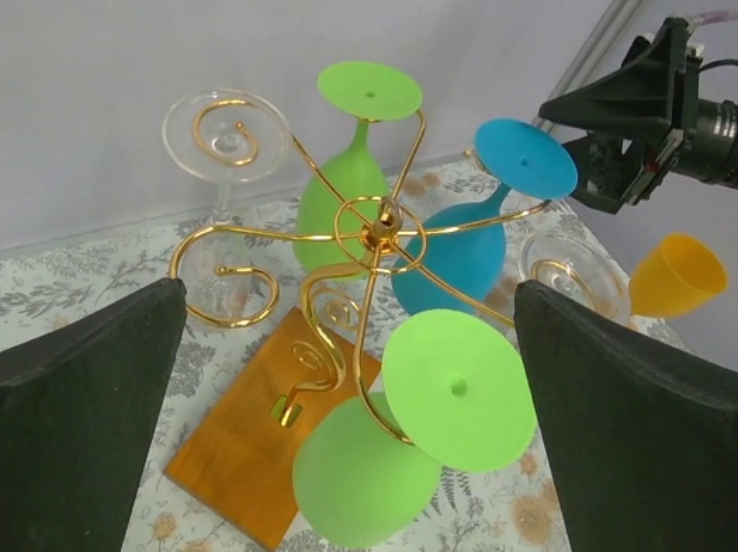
How much length does the orange cup at pixel column 681, row 277 have?
(A) 110 mm
(B) 13 mm
(C) 53 mm
(D) 26 mm
Answer: (A) 110 mm
